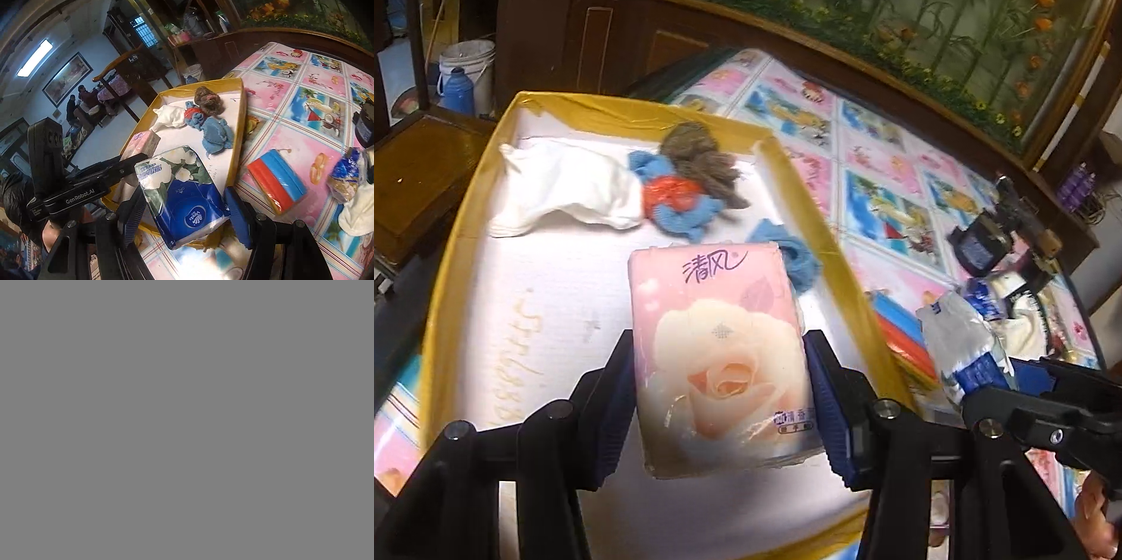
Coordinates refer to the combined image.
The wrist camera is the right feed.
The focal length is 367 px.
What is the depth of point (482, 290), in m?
0.172
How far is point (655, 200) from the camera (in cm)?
23.8
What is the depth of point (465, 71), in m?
1.146
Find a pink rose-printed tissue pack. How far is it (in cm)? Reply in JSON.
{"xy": [719, 352], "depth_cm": 10.3}
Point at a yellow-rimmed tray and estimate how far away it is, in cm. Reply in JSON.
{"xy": [450, 257], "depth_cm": 13.7}
